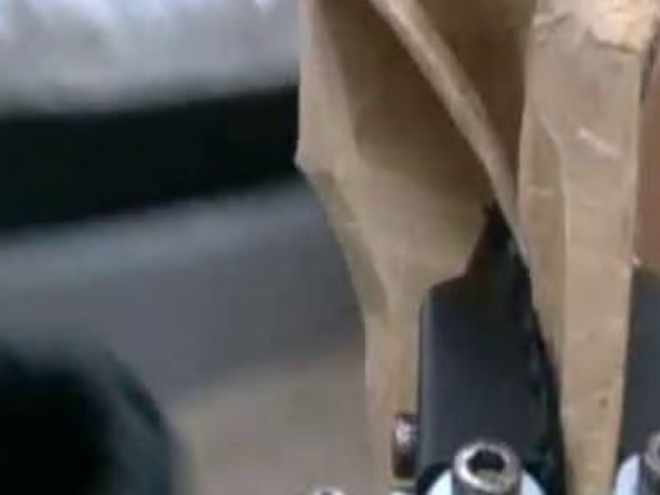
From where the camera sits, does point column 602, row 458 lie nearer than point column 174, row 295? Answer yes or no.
Yes.
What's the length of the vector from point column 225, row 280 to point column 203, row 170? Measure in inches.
The distance of point column 225, row 280 from point column 203, row 170 is about 4.3 in.
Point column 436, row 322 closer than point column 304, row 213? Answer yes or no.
Yes.
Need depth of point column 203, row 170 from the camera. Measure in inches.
Point column 203, row 170 appears at a camera distance of 42.9 in.
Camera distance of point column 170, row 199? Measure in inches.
Point column 170, row 199 lies at roughly 42.5 in from the camera.
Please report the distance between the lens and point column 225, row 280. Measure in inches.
From where the picture was taken, point column 225, row 280 is about 43.5 in away.
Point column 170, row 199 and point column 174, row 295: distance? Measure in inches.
The 3D distance between point column 170, row 199 and point column 174, row 295 comes to 3.5 in.
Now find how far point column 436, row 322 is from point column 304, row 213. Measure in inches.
Going straight from point column 304, row 213 to point column 436, row 322 covers 41.6 in.
